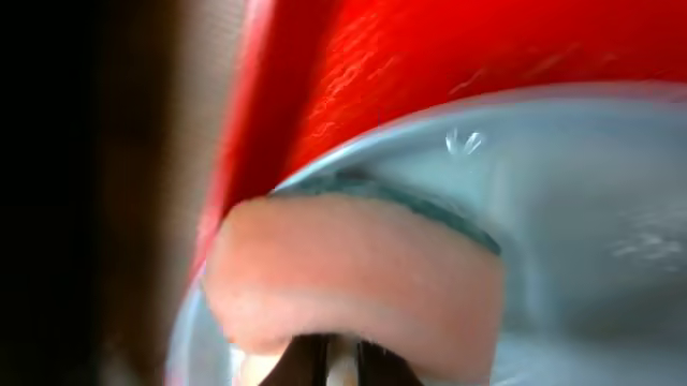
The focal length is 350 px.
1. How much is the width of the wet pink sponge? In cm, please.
2.9 centimetres
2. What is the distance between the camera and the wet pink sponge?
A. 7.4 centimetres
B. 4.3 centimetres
A.
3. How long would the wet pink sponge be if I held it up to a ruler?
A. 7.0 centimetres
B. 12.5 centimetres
A.
